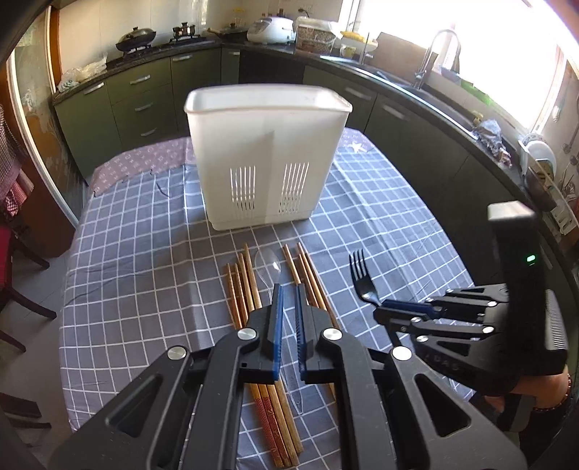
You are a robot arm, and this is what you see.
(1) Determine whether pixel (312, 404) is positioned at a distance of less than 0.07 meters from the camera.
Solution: No
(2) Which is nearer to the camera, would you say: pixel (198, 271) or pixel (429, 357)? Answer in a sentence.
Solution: Pixel (429, 357) is closest.
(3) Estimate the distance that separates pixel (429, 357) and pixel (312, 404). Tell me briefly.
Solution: Around 0.120 meters.
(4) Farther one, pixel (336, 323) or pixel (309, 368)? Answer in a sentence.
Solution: Pixel (336, 323) is the more distant one.
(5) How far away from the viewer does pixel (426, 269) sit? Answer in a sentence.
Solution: The depth is 0.274 meters.
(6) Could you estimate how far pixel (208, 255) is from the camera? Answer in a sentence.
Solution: That's 0.247 meters.
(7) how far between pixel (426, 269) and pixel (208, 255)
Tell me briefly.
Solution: Looks like 0.295 meters.
